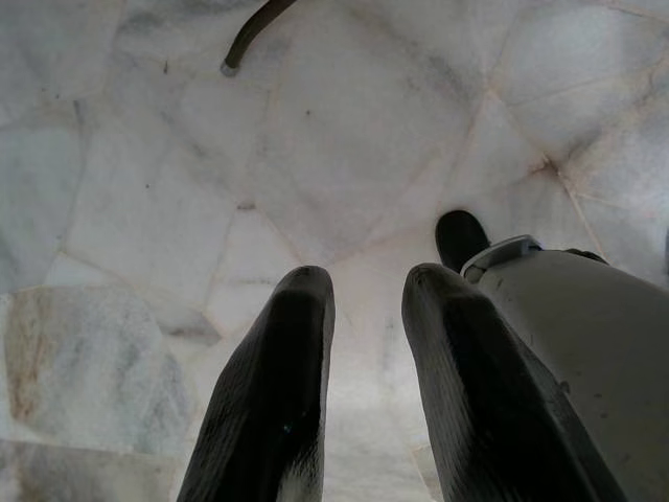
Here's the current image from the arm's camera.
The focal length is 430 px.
### Pick the farther one: the surface at (610, 228) or the surface at (287, 99).
surface at (287, 99)

### Camera distance of the pale stone floor at (345, 124) (centimetres)? Leave out the unit.
67.1

### distance from camera to the surface at (466, 51) (centimetres)? Leave out the unit.
62.2

### I want to know how far the surface at (358, 254) is from the camera. I need it in centimetres. Leave out the unit.
68.0

